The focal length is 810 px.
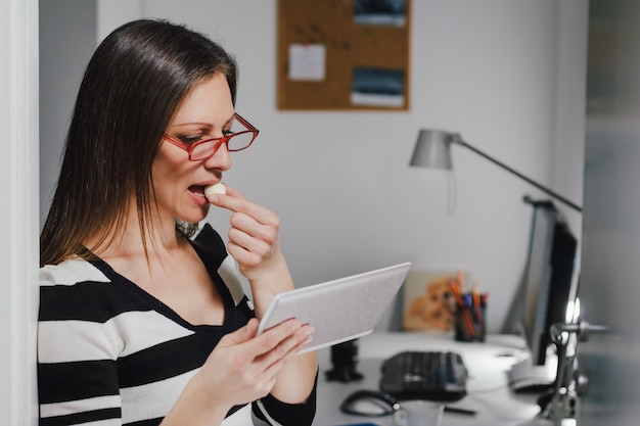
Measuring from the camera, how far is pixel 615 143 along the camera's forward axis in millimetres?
1044

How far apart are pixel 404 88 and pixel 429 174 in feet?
0.83

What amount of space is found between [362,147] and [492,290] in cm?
55

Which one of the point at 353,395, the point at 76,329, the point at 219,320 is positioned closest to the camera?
the point at 76,329

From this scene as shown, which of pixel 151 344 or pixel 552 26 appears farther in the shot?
pixel 552 26

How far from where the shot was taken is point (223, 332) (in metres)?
0.92

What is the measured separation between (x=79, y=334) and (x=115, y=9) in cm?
82

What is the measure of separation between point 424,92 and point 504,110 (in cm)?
23

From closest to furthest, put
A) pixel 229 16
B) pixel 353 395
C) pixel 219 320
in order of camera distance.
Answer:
pixel 219 320 < pixel 353 395 < pixel 229 16

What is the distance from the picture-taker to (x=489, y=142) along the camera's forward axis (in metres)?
2.25

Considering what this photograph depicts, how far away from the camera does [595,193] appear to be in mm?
1171

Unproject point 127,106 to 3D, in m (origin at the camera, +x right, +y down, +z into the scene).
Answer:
(-0.19, -0.11, 0.82)

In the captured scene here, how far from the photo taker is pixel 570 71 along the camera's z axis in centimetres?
221

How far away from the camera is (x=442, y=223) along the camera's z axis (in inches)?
90.7

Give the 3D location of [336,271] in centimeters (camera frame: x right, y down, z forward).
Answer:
(5, 17, 235)

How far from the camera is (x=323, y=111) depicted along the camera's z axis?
7.55 feet

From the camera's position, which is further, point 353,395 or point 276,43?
point 276,43

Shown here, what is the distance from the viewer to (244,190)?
228 centimetres

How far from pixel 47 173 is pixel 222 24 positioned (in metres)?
0.81

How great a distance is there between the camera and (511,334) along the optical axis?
7.48 ft

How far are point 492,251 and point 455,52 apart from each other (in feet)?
1.86

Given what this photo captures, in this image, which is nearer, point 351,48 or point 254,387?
point 254,387

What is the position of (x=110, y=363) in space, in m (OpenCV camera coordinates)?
(-0.20, 0.14, 0.77)
